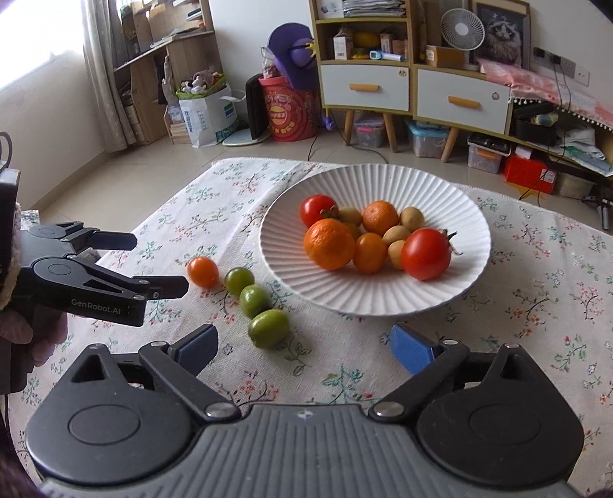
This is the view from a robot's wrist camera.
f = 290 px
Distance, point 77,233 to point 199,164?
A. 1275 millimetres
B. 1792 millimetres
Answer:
A
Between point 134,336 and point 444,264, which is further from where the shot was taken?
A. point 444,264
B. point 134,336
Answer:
B
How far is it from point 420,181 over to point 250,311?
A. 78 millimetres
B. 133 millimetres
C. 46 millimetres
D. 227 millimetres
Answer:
D
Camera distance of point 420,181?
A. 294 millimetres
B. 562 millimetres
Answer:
A
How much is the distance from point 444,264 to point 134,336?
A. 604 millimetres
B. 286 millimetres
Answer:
B
